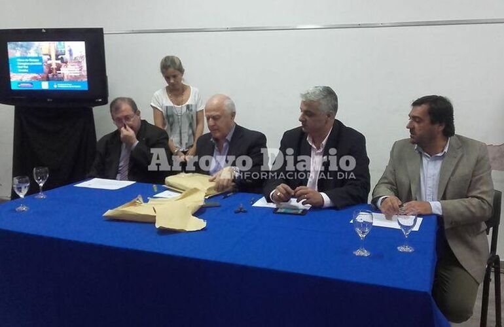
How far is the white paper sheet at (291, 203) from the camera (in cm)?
202.0
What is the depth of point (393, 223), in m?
1.751
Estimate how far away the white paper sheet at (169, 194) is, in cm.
224.6
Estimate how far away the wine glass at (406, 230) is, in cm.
151.3
